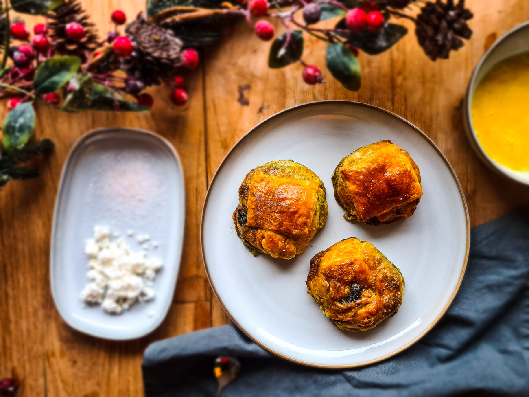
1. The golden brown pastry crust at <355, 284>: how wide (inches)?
3.2 inches
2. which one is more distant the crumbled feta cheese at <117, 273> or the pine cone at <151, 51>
The crumbled feta cheese
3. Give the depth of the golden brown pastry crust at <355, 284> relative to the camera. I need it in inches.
15.4 inches
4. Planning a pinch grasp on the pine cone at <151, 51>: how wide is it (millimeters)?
51 millimeters
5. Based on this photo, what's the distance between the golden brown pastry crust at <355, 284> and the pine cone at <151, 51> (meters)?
0.261 meters
